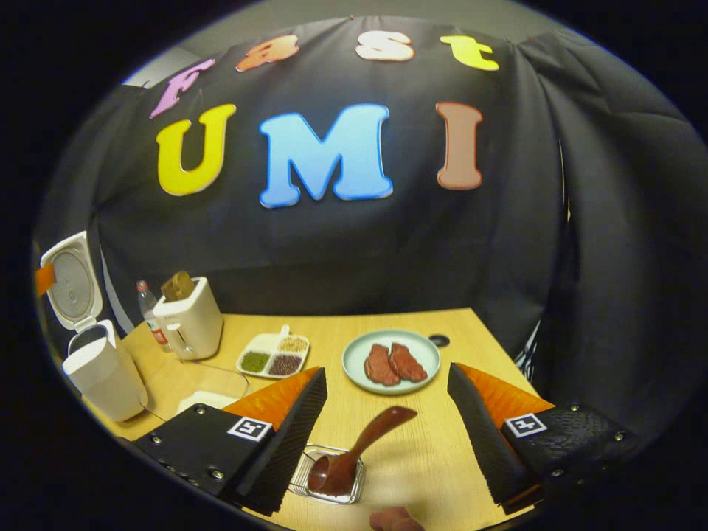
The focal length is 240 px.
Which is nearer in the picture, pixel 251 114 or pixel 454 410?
pixel 454 410

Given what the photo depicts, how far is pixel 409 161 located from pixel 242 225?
48.2 centimetres

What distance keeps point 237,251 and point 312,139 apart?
0.396m

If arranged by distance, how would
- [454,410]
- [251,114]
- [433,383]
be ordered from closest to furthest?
[454,410] < [433,383] < [251,114]

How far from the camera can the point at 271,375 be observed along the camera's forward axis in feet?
1.357

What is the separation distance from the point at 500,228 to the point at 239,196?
0.746m

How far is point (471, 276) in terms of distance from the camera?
64.0 cm

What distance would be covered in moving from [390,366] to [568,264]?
573 mm

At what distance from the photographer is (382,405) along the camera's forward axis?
0.335m

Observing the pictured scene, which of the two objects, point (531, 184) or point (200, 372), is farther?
point (531, 184)

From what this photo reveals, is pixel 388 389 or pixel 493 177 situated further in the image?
pixel 493 177

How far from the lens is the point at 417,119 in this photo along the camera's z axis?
50.3cm

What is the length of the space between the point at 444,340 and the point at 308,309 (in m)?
0.382

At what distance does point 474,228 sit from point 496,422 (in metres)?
0.634

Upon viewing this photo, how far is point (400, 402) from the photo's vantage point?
1.102ft

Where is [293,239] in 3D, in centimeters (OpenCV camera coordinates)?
(-15.8, -7.7, 60.2)

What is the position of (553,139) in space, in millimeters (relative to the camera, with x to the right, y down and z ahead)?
(565, -437, 407)

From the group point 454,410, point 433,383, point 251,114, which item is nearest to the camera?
point 454,410

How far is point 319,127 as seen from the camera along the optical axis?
1.692 feet

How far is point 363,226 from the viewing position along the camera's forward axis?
59.4 centimetres

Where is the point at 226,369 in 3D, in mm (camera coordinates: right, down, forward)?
(-302, 262, 437)

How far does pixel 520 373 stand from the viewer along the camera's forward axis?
329 mm

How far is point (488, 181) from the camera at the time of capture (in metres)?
0.550
